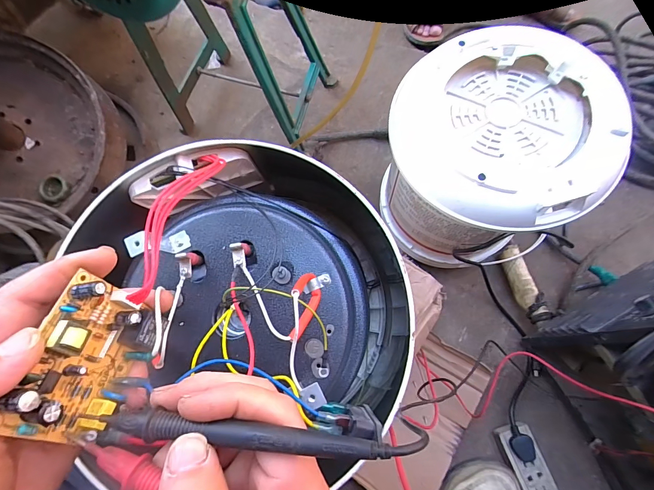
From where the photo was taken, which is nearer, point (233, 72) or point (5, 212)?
point (5, 212)

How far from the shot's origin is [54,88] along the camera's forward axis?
1.892ft

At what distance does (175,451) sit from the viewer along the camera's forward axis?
136mm

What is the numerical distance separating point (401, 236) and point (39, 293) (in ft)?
1.731

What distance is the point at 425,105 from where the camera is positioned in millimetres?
418

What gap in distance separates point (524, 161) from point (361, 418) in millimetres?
346

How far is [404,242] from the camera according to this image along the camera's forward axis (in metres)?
0.612

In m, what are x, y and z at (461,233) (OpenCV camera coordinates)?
(0.193, -0.016, 0.478)

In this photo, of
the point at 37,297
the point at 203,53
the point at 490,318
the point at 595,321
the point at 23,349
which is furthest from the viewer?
the point at 203,53

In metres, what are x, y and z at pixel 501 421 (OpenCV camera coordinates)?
(0.295, 0.298, 0.562)

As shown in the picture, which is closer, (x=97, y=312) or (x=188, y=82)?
(x=97, y=312)

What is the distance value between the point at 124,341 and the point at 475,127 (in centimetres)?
42.3

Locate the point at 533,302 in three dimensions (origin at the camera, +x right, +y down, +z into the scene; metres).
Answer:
(0.372, 0.104, 0.599)

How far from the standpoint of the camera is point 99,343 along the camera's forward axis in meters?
0.179

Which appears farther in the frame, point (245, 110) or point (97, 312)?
point (245, 110)

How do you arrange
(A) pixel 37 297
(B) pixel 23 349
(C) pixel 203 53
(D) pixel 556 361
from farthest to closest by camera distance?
(C) pixel 203 53
(D) pixel 556 361
(A) pixel 37 297
(B) pixel 23 349

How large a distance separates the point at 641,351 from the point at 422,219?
0.897 feet

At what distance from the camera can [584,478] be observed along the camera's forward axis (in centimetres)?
54.3

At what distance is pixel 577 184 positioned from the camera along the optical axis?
0.355 meters

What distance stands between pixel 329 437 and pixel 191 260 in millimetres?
178

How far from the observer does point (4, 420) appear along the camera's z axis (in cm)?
14.1

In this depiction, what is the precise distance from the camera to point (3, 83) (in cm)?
56.3

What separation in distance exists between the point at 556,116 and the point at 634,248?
1.592ft
